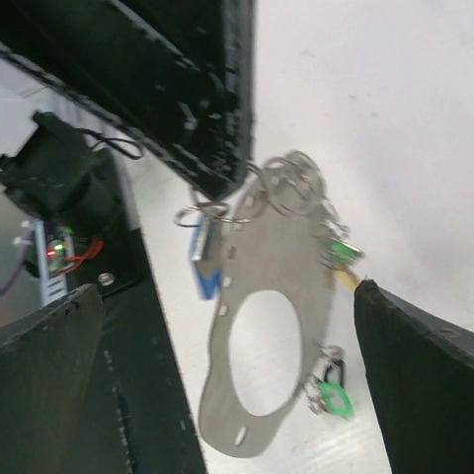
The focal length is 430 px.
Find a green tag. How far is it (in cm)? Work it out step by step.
Pixel: (333, 392)
Opposite edges: (330, 383), (342, 417)
Span in pixels = √((342 − 330)² + (417 − 383)²) = 36 px
True span ≈ 2.6 cm
Depth = focal length × true span ÷ span in pixels = 430 × 2.6 ÷ 36 = 31.1 cm
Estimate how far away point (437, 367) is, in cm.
8.8
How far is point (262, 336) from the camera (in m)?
0.37
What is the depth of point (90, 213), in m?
0.44
